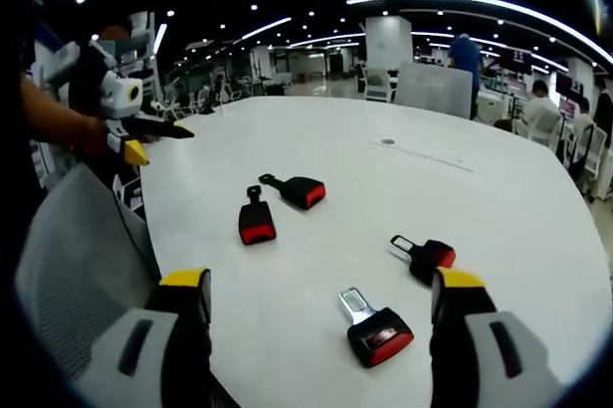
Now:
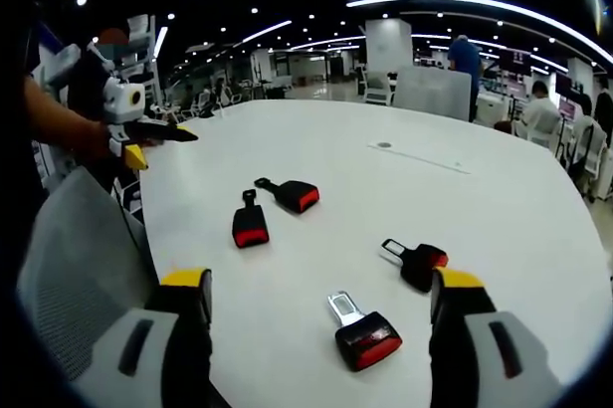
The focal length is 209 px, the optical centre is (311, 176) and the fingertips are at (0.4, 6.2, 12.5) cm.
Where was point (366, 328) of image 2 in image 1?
[378, 325]
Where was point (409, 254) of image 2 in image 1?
[417, 250]
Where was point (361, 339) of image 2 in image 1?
[374, 336]
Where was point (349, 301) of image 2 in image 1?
[360, 297]
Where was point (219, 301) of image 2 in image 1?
[221, 300]
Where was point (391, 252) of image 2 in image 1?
[400, 248]
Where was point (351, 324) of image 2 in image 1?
[363, 321]
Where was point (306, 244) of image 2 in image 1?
[314, 240]
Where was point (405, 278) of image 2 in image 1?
[414, 274]
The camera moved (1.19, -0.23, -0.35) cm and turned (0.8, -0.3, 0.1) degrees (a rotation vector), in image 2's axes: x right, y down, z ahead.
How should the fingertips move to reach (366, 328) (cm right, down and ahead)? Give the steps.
Same point in image 1: (378, 325)
Lens distortion: too large to triangulate
Depth ≈ 14.0 cm
Right of the camera ≈ 4.7 cm
Down from the camera ≈ 13.1 cm
Offset = (right, down, depth) - fingertips = (4.7, 13.1, 14.0) - (0.4, 6.2, 12.5) = (4.3, 6.9, 1.5) cm
If I closed now, would that point be between the fingertips? no
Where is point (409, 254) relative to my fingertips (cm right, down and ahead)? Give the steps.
Same point in image 1: (417, 250)
Lens distortion: too large to triangulate
Depth ≈ 21.3 cm
Right of the camera ≈ 11.4 cm
Down from the camera ≈ 9.1 cm
Offset = (right, down, depth) - fingertips = (11.4, 9.1, 21.3) - (0.4, 6.2, 12.5) = (11.0, 2.9, 8.8) cm
If I closed now, would that point be between the fingertips? no
